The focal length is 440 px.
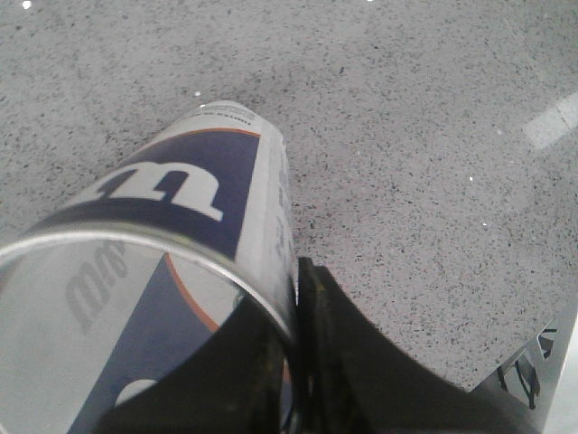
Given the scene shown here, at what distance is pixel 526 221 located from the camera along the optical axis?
13.44 inches

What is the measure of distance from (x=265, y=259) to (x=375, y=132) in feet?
0.777

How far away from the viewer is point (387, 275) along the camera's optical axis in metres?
0.309

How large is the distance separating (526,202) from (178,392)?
34.4 centimetres

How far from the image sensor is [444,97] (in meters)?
0.341

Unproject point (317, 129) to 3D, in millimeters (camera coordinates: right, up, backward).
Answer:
(20, 48, -313)

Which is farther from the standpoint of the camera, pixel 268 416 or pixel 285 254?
pixel 285 254

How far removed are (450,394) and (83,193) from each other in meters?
0.090

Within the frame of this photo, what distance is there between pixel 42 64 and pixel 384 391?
0.961 ft

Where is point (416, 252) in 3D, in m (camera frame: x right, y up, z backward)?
(0.091, -0.040, -0.317)

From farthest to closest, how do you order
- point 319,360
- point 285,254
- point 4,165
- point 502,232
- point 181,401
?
1. point 502,232
2. point 4,165
3. point 285,254
4. point 319,360
5. point 181,401

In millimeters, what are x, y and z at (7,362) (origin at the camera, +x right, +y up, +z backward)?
(-76, -44, -120)

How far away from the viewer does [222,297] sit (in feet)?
0.535

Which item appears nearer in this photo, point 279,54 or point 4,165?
point 4,165

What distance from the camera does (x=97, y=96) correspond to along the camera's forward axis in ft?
0.928

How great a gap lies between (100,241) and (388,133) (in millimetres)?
234

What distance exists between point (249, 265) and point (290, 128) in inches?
8.70

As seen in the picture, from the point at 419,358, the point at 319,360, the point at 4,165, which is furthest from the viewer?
the point at 419,358

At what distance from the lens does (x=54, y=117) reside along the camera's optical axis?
0.275 meters

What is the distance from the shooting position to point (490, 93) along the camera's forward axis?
0.351 meters

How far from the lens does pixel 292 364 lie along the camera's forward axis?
3.88 inches

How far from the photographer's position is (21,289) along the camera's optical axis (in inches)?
4.78

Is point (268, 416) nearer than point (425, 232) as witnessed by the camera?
Yes
